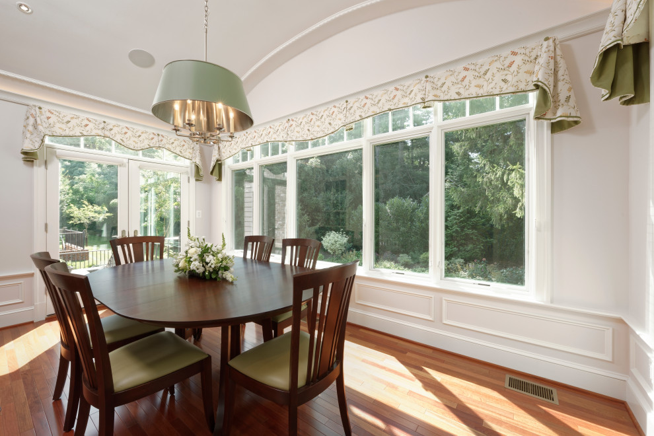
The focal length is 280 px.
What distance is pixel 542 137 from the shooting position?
214 centimetres

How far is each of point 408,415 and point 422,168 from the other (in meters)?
2.05

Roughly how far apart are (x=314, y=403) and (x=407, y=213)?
1881 mm

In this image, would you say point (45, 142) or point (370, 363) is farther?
point (45, 142)

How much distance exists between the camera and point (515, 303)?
2197 millimetres

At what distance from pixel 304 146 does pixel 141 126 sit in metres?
2.48

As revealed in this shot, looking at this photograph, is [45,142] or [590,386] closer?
[590,386]

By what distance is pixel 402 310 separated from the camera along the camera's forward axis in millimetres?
2773

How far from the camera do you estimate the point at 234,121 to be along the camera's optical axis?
2.17 m

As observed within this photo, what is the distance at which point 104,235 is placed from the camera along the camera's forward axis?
12.4 feet

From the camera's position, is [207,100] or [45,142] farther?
[45,142]

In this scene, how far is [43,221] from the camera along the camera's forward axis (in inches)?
130

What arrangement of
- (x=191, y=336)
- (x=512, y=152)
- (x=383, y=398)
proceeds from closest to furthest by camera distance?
(x=383, y=398) < (x=512, y=152) < (x=191, y=336)

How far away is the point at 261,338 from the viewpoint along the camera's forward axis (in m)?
2.78

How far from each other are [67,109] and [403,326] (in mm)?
4703

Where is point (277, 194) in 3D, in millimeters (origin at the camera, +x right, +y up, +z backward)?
(-728, 347, -4133)

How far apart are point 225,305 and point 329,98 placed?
264cm

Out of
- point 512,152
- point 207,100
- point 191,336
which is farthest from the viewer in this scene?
point 191,336

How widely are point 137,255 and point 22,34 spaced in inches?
95.6

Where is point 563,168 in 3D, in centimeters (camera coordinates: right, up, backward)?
(174, 37, -206)

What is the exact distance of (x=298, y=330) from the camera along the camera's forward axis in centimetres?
116

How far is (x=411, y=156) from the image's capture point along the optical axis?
2848 millimetres

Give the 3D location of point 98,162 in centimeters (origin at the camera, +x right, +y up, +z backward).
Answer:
(-303, 74, -371)
